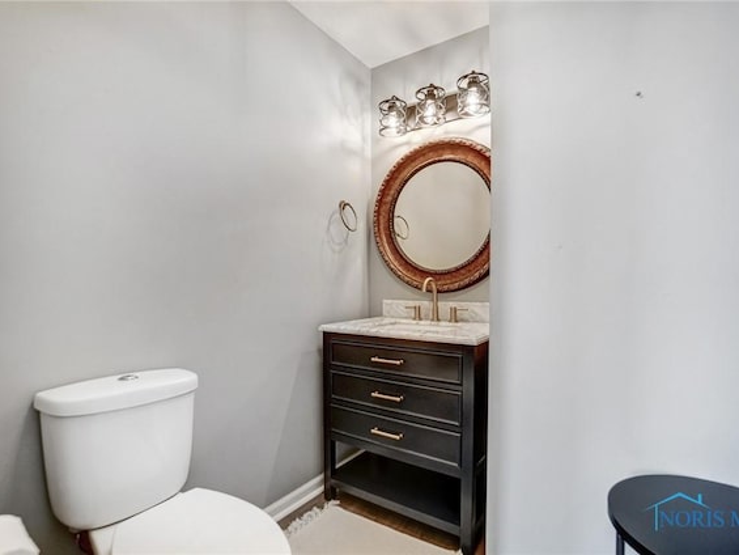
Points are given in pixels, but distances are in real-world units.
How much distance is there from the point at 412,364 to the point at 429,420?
0.24 metres

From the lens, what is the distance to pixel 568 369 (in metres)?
1.05

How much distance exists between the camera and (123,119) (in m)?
1.29

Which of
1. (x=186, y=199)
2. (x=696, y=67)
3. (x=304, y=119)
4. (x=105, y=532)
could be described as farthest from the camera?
(x=304, y=119)

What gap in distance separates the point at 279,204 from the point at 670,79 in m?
1.49

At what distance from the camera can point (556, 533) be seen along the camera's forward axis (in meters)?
1.08

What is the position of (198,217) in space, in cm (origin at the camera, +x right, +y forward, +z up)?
(-67, 151, 23)

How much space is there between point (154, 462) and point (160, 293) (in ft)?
1.82

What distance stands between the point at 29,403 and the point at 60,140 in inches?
29.9

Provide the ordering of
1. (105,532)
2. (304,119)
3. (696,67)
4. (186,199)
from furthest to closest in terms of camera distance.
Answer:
1. (304,119)
2. (186,199)
3. (105,532)
4. (696,67)

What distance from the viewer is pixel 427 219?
2264 millimetres

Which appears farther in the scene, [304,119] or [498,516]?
[304,119]

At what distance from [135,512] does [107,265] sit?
75 centimetres

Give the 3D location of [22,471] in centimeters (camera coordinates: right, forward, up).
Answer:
(-97, 109, -54)

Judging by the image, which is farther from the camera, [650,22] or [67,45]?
[67,45]

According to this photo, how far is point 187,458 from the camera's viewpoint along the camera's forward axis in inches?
50.0

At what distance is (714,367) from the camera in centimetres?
88

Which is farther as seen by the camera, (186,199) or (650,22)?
(186,199)

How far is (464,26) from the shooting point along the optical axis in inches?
81.8

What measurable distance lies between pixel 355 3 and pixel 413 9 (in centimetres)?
30

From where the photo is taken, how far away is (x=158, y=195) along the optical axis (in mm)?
1389

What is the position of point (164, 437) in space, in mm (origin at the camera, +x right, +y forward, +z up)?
(-631, 1194, -493)

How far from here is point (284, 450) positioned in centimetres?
187
